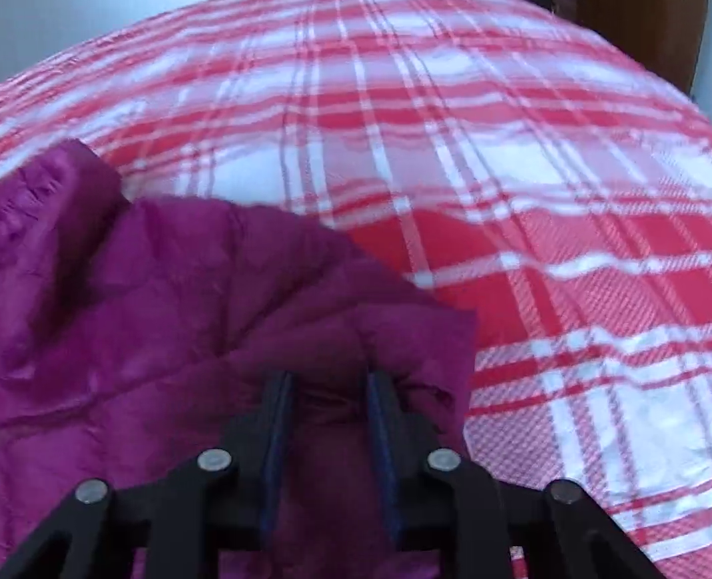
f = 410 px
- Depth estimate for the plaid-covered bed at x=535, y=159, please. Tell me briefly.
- 8.5 inches from the camera.
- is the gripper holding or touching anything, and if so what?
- looks like the purple fabric
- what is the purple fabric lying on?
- the plaid cover
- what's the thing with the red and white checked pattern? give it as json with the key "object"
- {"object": "plaid cloth"}
